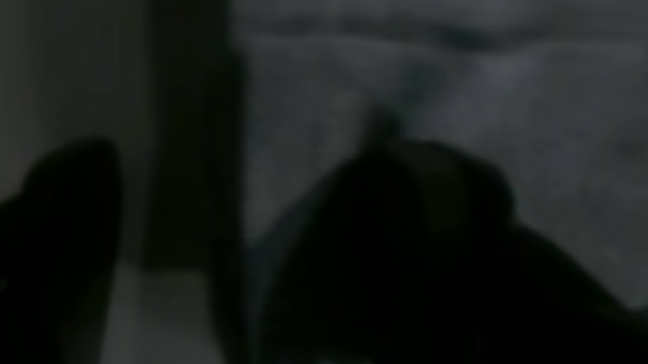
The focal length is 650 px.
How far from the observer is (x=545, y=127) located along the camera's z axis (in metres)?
0.14

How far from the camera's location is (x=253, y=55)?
11.0 cm

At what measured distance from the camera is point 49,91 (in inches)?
4.19

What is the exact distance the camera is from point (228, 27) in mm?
110

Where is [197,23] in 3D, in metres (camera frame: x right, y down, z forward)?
(-0.022, -0.027, 0.109)

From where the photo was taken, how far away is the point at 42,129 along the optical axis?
0.349 ft

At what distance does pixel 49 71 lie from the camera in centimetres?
10.6

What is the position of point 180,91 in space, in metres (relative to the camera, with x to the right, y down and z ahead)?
(-0.025, -0.015, 0.110)

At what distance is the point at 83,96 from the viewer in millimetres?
108

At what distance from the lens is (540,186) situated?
13.9 centimetres

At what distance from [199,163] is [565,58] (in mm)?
79

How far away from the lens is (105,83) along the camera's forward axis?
0.11 meters

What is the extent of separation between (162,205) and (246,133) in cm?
2.0

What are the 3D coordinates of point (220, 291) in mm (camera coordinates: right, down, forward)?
(-19, 20, 115)
